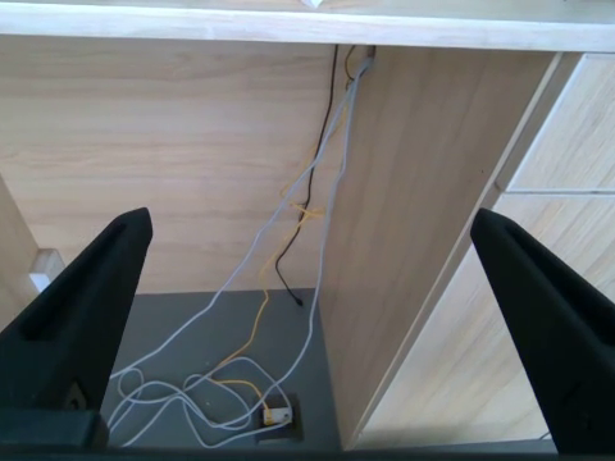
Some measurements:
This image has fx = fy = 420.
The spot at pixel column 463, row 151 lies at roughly 18.0 in from the camera.
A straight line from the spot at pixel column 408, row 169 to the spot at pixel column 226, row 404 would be 28.8 in long.
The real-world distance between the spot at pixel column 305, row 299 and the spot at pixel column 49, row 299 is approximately 45.0 in.
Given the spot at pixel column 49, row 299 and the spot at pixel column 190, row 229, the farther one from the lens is the spot at pixel column 190, row 229.
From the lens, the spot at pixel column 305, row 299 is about 47.8 in away.
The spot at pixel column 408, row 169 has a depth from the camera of 23.5 in.
